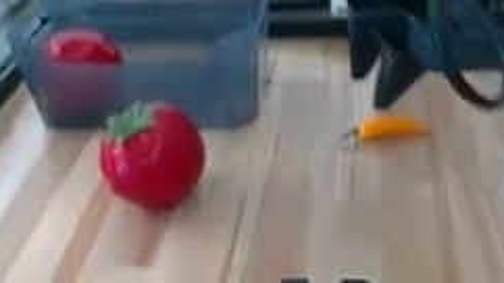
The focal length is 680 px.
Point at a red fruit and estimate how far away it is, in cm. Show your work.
Position in the image: (150, 152)
Edges: (101, 157), (205, 157)
Size in the image = 205 − 101 = 104 px
Real size ≈ 6.5 cm
Distance from the camera = focal length × real size ÷ size in the image = 680 × 6.5 ÷ 104 = 42.5 cm
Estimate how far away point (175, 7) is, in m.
0.650
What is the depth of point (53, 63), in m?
0.517
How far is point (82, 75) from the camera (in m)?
0.518
